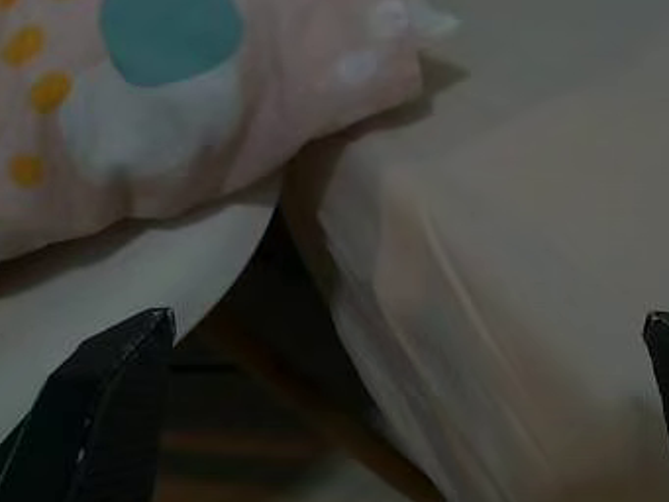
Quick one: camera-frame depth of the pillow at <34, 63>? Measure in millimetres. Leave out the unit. 278
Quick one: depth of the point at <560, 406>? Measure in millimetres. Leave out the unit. 216
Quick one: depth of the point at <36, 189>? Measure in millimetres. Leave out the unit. 287
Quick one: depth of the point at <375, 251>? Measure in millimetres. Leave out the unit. 324
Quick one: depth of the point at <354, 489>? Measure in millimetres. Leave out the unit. 801
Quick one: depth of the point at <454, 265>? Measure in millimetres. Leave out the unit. 265
